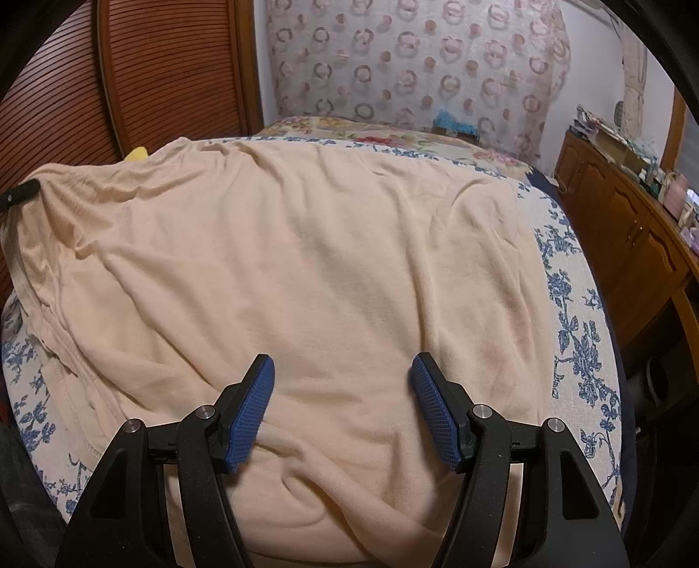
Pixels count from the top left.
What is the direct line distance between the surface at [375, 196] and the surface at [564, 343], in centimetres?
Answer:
It's about 18.3 cm.
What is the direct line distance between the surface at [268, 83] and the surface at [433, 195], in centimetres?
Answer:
It's about 230.9 cm.
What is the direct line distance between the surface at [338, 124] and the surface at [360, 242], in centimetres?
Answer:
It's about 136.2 cm.
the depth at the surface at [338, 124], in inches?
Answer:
I'd estimate 48.9 in.
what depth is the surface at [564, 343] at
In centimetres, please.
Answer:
12.7 cm from the camera.
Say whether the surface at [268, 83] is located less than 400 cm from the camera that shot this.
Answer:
Yep.
